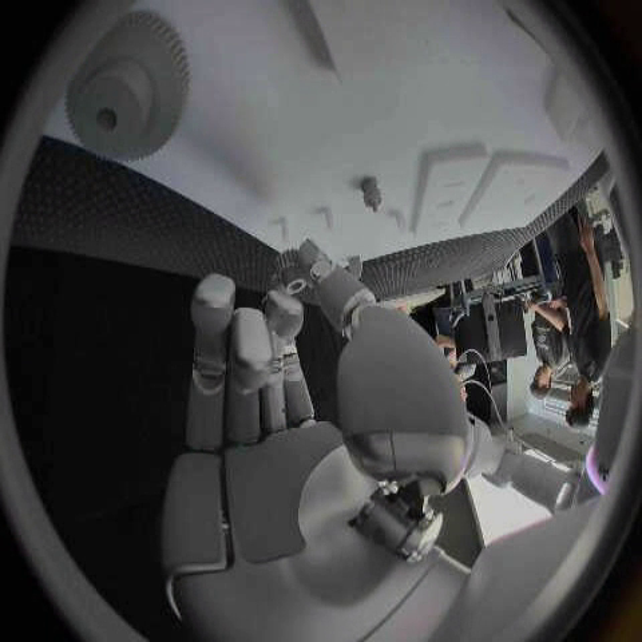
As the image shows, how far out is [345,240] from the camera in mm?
204

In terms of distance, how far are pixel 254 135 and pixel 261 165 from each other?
19 millimetres

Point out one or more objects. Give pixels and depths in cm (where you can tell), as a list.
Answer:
- small peg [371, 194]: 11.5 cm
- toothed gear [127, 100]

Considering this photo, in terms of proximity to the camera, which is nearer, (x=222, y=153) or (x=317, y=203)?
(x=222, y=153)

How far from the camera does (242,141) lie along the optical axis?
7.3 centimetres

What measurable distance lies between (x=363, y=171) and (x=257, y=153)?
0.072m

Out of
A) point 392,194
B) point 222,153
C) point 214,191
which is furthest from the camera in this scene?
point 392,194

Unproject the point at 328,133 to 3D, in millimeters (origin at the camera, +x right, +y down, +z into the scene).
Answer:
(7, -82, 79)

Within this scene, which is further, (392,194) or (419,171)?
(392,194)

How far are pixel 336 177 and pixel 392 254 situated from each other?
0.634 ft

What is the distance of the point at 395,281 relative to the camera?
44.0cm

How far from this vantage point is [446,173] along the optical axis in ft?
0.317

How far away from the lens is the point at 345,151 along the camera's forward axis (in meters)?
0.092

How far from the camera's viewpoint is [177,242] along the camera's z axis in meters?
0.140

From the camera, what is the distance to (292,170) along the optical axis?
0.331 ft

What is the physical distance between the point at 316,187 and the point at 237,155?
2.34 inches

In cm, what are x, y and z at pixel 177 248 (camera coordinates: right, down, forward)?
(-14.3, -6.0, 14.8)

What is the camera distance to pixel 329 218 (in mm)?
146
